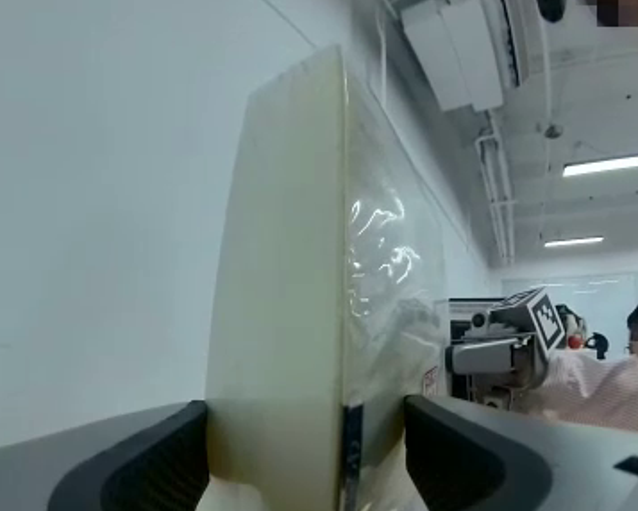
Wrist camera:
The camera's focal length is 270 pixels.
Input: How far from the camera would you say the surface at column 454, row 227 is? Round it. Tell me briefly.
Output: Its depth is about 243 cm.
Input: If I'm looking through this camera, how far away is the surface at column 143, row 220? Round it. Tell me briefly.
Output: Approximately 45 cm.
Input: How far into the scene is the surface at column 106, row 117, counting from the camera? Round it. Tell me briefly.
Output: It's roughly 38 cm from the lens.
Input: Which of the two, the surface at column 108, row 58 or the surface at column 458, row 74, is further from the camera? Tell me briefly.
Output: It would be the surface at column 458, row 74.
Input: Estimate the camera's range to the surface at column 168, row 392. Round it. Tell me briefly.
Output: 45 cm from the camera.
